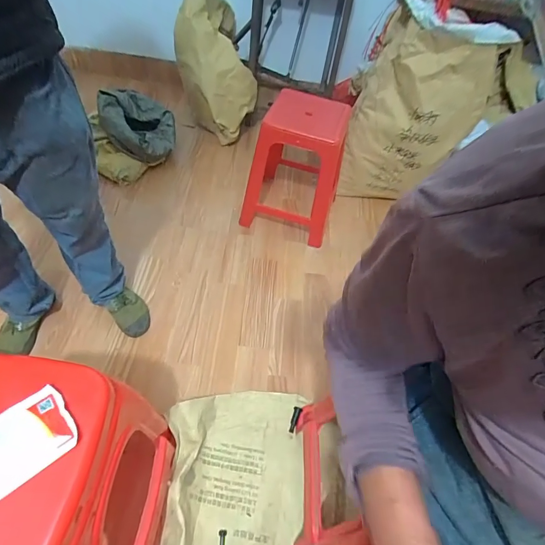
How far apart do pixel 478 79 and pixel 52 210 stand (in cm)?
141.1

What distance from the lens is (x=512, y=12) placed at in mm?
1545

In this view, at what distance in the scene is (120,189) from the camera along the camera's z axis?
1544 mm

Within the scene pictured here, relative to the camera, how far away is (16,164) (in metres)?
0.625

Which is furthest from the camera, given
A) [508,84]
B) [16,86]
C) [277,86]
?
[277,86]

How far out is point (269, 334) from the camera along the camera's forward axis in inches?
46.36

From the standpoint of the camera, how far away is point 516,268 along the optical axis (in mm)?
171

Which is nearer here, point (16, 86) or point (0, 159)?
point (16, 86)

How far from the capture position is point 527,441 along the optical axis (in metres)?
0.238

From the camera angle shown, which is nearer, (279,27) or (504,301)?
(504,301)

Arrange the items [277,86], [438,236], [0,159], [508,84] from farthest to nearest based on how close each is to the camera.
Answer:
[277,86] → [508,84] → [0,159] → [438,236]

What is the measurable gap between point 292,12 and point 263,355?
2001mm

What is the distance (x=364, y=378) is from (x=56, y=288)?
3.988 ft

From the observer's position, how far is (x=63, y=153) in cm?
65.4

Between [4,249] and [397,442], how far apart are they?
0.930 m

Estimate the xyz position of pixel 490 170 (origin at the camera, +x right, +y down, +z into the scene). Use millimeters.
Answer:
(104, -49, 173)

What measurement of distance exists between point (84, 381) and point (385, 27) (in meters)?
1.791

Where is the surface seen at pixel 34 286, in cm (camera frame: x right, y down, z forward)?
(-66.0, 4.0, 100.8)

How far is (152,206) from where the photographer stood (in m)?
1.557

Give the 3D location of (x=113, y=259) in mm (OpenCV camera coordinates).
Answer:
(-458, -36, 1045)

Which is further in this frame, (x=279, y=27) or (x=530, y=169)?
(x=279, y=27)

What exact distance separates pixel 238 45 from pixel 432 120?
1.054 metres

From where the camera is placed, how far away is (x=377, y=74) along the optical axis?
54.56 inches
